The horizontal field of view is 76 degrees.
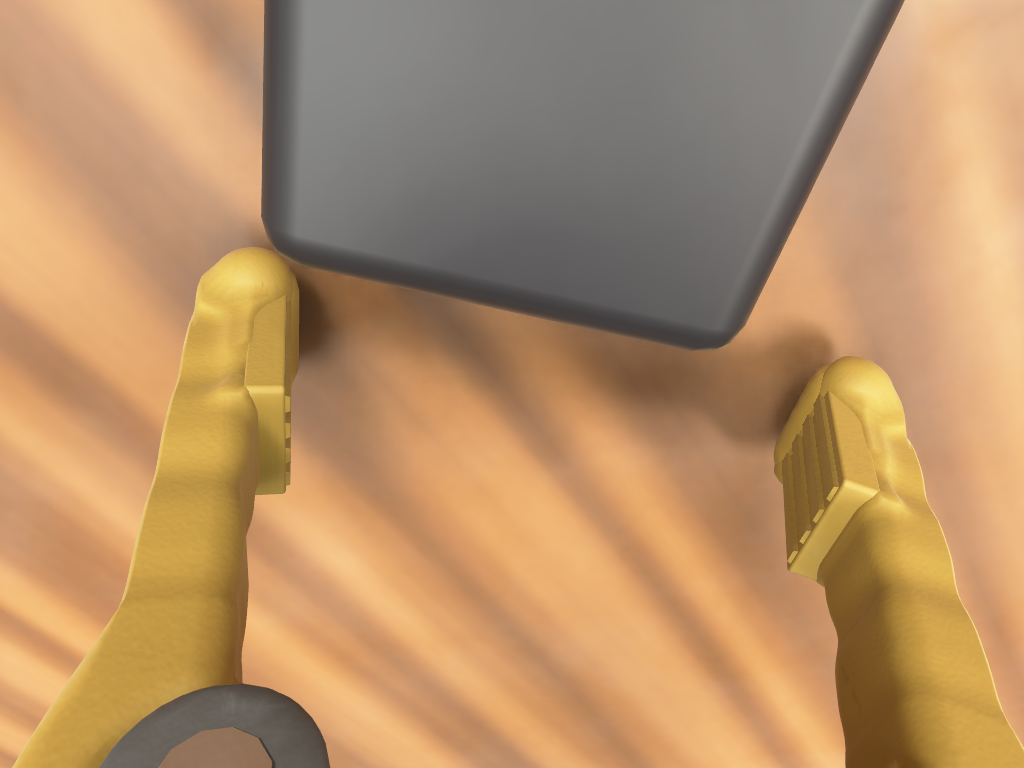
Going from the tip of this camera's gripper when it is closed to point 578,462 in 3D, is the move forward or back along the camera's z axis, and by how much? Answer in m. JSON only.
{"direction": "forward", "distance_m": 0.023}

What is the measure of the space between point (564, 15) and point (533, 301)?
1.20 inches

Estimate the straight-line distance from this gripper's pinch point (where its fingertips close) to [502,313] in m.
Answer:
0.014

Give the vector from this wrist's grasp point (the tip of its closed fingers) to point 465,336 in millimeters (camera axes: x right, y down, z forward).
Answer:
(-18, -6, 4)

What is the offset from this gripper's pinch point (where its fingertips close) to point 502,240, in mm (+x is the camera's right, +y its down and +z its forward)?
(-9, -12, -61)

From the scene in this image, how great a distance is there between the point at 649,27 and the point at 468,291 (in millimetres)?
34

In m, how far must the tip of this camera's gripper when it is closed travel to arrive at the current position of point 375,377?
0.040

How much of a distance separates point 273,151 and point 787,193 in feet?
0.183

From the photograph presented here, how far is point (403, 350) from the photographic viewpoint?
142mm

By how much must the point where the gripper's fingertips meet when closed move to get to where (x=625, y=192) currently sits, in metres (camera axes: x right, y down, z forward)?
(0.004, -0.016, -0.064)

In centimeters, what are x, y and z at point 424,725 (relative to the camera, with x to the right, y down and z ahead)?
(-3.0, 11.7, 22.6)

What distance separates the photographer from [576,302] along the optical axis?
7.9 centimetres

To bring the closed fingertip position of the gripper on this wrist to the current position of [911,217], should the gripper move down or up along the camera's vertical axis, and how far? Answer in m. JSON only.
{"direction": "up", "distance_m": 0.026}

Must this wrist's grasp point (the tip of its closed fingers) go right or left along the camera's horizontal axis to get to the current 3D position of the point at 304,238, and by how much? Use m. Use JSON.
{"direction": "left", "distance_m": 0.032}

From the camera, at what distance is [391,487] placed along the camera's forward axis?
16.5 cm

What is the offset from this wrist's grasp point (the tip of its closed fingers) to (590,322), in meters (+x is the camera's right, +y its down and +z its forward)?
(0.001, -0.003, -0.054)

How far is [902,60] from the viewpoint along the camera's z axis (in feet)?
0.354

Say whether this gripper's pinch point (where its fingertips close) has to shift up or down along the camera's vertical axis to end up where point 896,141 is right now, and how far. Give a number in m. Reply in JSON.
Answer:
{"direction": "up", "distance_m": 0.038}

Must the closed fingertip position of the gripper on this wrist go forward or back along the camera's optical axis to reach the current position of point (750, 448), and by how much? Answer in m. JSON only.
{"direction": "forward", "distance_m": 0.019}

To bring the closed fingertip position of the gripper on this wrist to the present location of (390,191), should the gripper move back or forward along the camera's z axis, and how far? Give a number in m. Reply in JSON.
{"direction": "back", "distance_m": 0.063}
